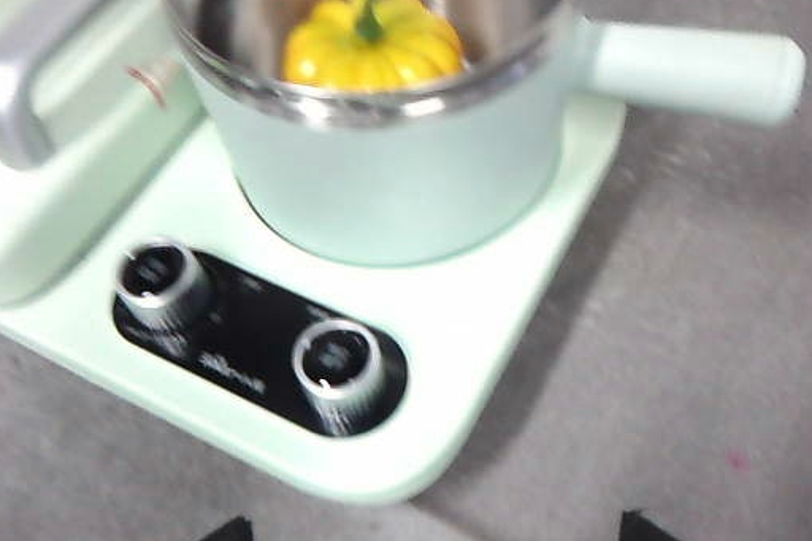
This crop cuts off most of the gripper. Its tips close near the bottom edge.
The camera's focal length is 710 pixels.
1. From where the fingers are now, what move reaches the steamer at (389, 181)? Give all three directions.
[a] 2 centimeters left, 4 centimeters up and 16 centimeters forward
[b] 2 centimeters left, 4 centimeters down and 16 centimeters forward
[a]
